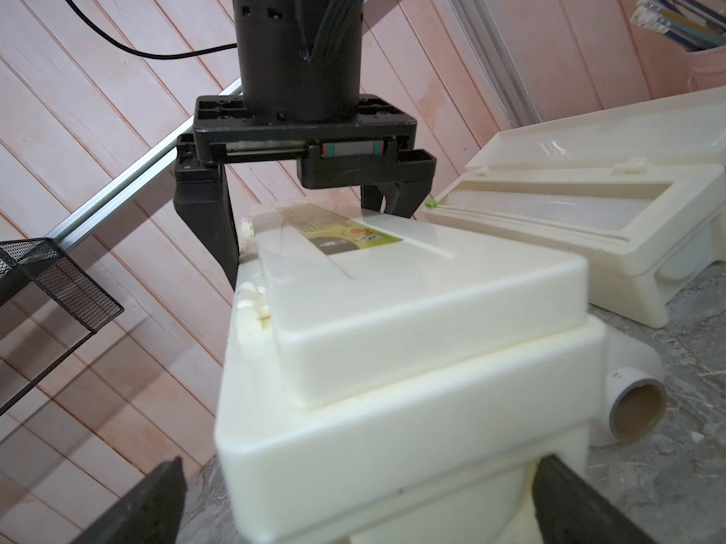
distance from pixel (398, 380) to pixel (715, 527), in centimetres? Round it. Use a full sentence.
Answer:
The distance separating pixel (398, 380) and pixel (715, 527) is roughly 22 cm.
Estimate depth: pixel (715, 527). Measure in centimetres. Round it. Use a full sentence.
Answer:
In camera coordinates, pixel (715, 527) has a depth of 18 cm.
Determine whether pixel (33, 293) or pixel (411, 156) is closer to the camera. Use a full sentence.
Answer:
Between pixel (33, 293) and pixel (411, 156), the one more in the foreground is pixel (411, 156).
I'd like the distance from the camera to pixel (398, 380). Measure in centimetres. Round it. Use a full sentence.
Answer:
Pixel (398, 380) has a depth from the camera of 7 cm.
